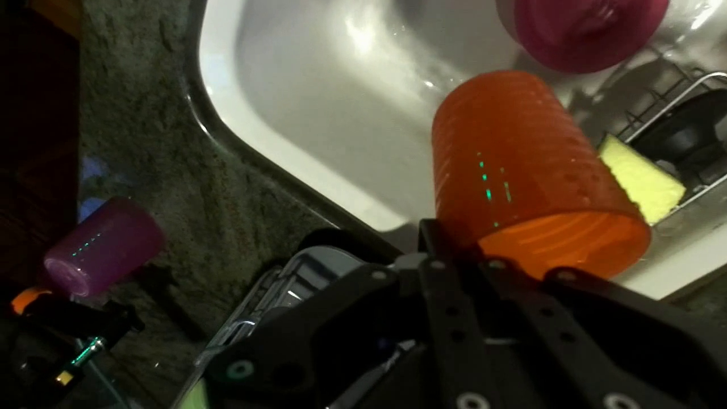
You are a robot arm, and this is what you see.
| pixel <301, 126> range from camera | 389 mm |
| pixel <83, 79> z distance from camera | 360 mm |
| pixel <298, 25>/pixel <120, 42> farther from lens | pixel <298, 25> |
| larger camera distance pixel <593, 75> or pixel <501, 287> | pixel <593, 75> |
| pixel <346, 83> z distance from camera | 456 mm |
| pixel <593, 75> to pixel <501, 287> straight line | 392 mm |
